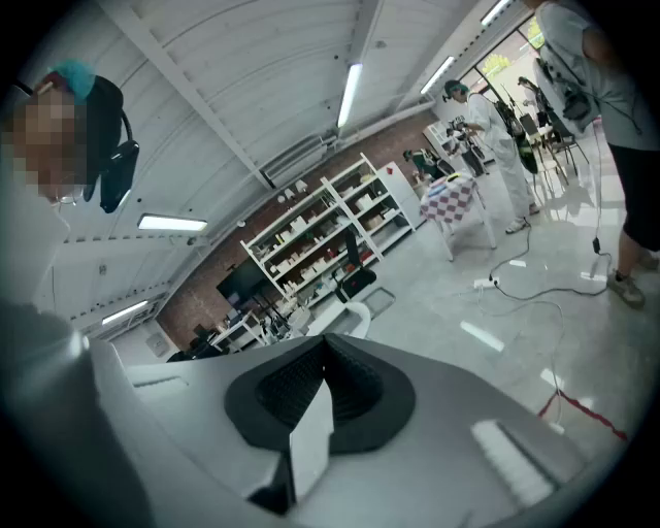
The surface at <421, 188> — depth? 3.13 meters
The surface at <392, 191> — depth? 2.97 meters
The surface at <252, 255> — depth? 2.84 meters
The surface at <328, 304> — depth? 2.85 meters
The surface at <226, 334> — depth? 2.94 meters
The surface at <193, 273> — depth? 3.31 meters
